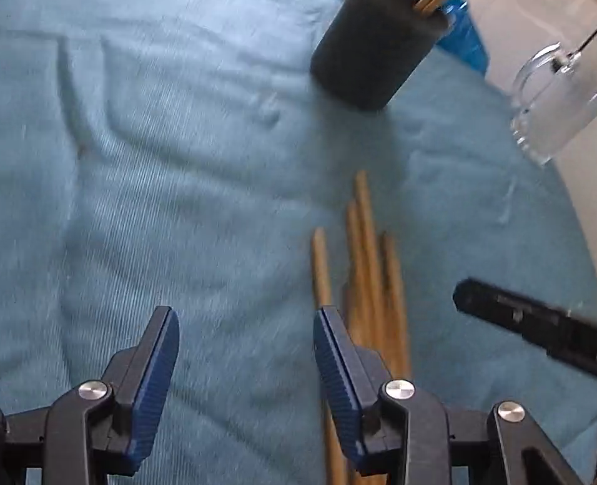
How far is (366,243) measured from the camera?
219 millimetres

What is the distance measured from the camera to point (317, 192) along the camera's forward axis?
22.7 centimetres

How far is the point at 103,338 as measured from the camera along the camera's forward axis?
137 mm

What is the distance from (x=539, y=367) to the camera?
25.6 cm

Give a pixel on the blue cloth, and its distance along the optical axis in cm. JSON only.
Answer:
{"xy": [33, 175], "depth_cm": 15.0}

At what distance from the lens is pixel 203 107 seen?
218 millimetres

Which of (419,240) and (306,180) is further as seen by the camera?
(419,240)

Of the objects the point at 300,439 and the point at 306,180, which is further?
the point at 306,180

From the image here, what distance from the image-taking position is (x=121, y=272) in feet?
0.502

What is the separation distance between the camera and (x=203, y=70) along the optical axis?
0.769ft

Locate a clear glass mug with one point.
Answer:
(557, 107)

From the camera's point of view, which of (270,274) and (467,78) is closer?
(270,274)

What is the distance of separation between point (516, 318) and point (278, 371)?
11.5 centimetres

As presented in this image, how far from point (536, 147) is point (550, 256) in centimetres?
18.1

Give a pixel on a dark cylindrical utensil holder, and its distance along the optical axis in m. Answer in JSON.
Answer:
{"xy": [376, 41], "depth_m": 0.238}

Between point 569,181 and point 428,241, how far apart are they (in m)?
0.516

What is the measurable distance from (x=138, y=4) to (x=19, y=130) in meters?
0.158

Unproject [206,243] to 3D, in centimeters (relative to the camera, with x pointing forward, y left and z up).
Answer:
(17.9, 4.4, -0.1)

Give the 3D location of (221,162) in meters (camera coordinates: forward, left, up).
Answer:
(0.205, 0.042, 0.044)

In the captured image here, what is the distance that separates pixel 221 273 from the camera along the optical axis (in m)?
0.175
